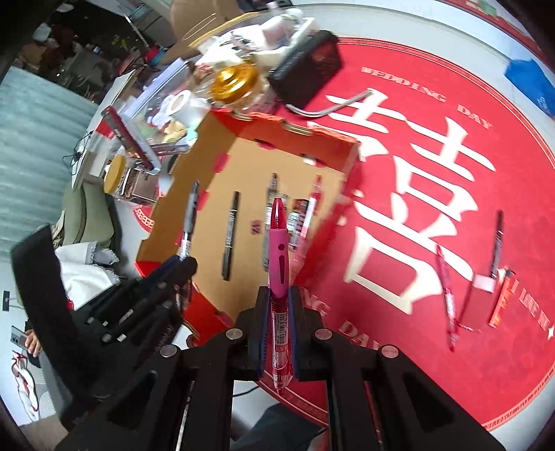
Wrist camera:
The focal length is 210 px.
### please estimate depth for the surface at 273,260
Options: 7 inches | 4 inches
4 inches

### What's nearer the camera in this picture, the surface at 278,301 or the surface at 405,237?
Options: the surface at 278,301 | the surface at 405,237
the surface at 278,301

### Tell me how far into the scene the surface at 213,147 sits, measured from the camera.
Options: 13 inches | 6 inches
13 inches

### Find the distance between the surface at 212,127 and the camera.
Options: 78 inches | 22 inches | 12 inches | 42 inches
12 inches

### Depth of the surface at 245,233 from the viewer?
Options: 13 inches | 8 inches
13 inches

